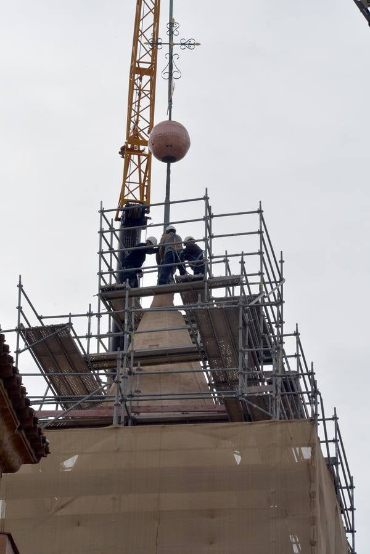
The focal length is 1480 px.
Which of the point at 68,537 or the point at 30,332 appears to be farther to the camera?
the point at 30,332

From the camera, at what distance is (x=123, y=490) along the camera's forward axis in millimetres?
34062

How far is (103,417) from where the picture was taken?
36.7 metres

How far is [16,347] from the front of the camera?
39.3 meters

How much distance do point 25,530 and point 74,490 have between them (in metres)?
1.43

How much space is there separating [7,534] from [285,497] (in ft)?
24.8

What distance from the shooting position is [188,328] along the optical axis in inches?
1519

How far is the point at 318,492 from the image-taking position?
33562 millimetres

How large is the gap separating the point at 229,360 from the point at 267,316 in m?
2.41

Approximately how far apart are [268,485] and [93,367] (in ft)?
28.0

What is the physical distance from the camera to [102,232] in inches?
1608

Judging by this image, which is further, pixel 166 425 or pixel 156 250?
pixel 156 250

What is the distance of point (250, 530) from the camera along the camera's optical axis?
1297 inches

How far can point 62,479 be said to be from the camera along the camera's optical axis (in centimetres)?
3431

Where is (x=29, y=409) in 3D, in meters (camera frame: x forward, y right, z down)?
(27.78, -2.92, 2.49)

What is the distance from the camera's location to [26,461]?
28.8 metres

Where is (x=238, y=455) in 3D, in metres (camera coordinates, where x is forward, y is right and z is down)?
(33.88, 1.23, 4.08)

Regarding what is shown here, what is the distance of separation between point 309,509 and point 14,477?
689 centimetres

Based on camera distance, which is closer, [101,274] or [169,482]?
[169,482]

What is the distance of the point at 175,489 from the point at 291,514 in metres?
2.77

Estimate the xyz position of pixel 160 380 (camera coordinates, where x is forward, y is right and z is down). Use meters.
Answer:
(38.19, -0.63, 2.68)
